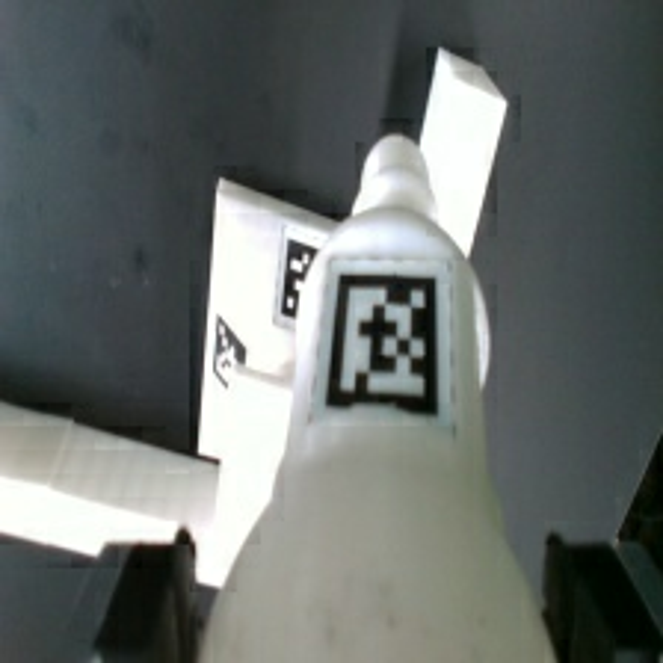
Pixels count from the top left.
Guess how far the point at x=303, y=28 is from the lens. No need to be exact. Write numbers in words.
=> One hundred ninety-six millimetres
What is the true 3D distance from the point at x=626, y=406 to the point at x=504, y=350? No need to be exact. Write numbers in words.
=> Seventy-eight millimetres
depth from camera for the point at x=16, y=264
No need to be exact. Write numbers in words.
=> Two hundred twenty millimetres
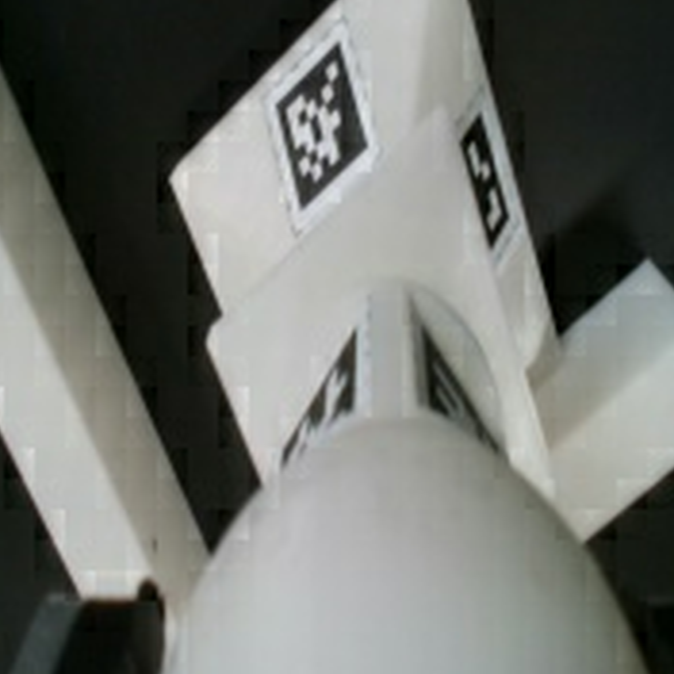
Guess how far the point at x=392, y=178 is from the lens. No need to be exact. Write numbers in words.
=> One hundred twenty millimetres
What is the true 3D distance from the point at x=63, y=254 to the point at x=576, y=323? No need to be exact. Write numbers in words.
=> One hundred fifty-six millimetres
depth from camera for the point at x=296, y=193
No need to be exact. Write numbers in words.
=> One hundred sixty-three millimetres
